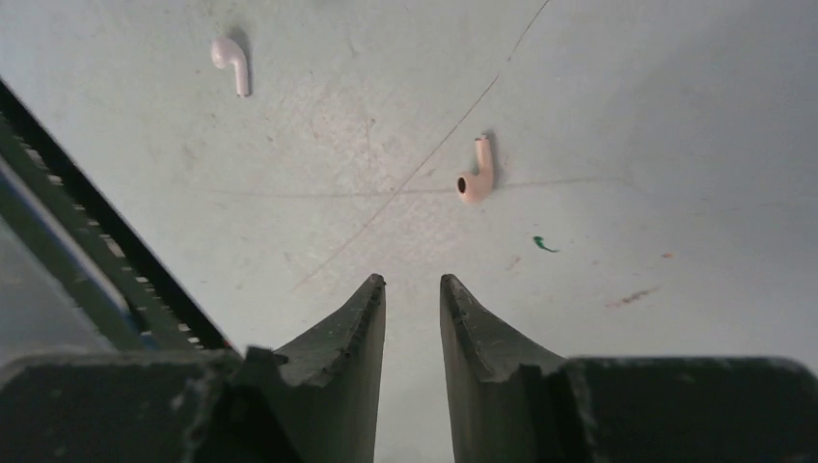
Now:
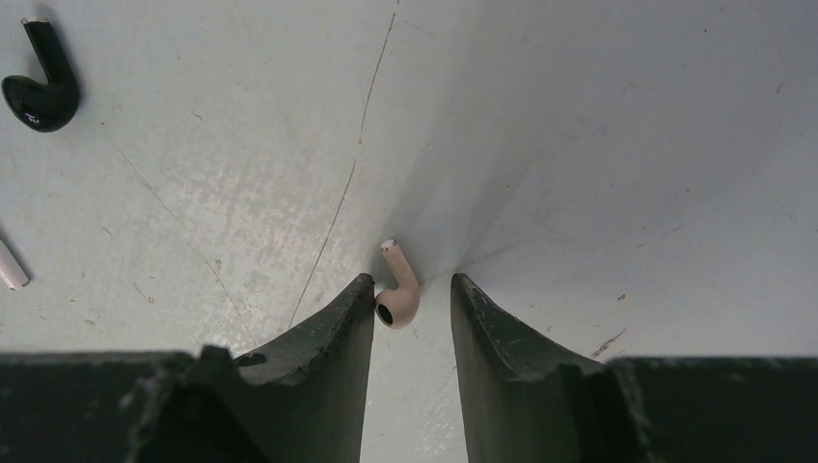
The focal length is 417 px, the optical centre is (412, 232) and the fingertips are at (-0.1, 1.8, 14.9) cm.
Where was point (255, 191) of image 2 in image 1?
[421, 74]
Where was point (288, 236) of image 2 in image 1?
[429, 116]
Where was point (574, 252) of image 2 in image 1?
[640, 201]
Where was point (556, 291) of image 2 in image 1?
[612, 231]
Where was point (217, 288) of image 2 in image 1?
[363, 141]
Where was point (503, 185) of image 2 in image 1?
[601, 125]
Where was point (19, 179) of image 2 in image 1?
[276, 21]
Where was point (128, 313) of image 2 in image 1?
[296, 141]
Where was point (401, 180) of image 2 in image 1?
[527, 98]
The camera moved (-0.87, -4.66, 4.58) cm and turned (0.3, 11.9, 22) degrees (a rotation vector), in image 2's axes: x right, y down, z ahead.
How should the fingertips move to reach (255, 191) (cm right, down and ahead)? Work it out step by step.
Same point in image 1: (421, 74)
Lens distortion: small
Corrected for the turn = (421, 74) rotated by (-0.3, -11.9, -22) degrees = (274, 97)
Shift in y = 97 - 191 = -94 px
Pixels from centre = 97 - 232 = -135 px
Depth = (focal length · move down - pixels from centre · move ahead) / shift = (417 · (-4.66) - (-135) · 4.58) / (-94) = (-1943.22 - (-618.3)) / (-94) = -1324.92 / (-94) = 14.1 cm
Right of the camera = (x - centre x) · depth / focal length = (255 - 412) · 14.1 / 417 = -5.3 cm
Down from the camera = (y - centre y) · depth / focal length = (191 - 232) · 14.1 / 417 = -1.4 cm
Offset = (right, down, depth) - fingertips = (-5.3, -1.4, 14.1) - (-0.1, 1.8, 14.9) = (-5.2, -3.2, -0.8) cm
Between the fingers? no
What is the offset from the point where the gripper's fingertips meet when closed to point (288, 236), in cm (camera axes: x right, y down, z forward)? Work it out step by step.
Same point in image 1: (429, 116)
Lens distortion: small
Corrected for the turn = (429, 116) rotated by (-0.3, -11.9, -22) degrees = (298, 134)
Shift in y = 134 - 236 = -102 px
Pixels from centre = 134 - 232 = -98 px
Depth = (focal length · move down - pixels from centre · move ahead) / shift = (417 · (-4.66) - (-98) · 4.58) / (-102) = (-1943.22 - (-448.84)) / (-102) = -1494.38 / (-102) = 14.7 cm
Right of the camera = (x - centre x) · depth / focal length = (288 - 412) · 14.7 / 417 = -4.4 cm
Down from the camera = (y - centre y) · depth / focal length = (236 - 232) · 14.7 / 417 = 0.1 cm
Offset = (right, down, depth) - fingertips = (-4.4, 0.1, 14.7) - (-0.1, 1.8, 14.9) = (-4.3, -1.7, -0.2) cm
Between the fingers? maybe
